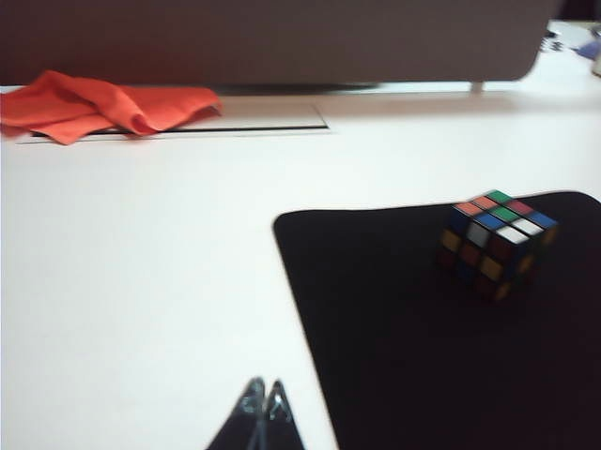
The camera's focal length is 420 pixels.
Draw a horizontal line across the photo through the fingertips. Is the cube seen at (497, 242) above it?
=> yes
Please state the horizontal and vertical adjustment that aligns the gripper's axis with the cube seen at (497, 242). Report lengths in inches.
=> right 5.6 in, down 3.1 in
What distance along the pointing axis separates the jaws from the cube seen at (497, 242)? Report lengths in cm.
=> 20.0 cm
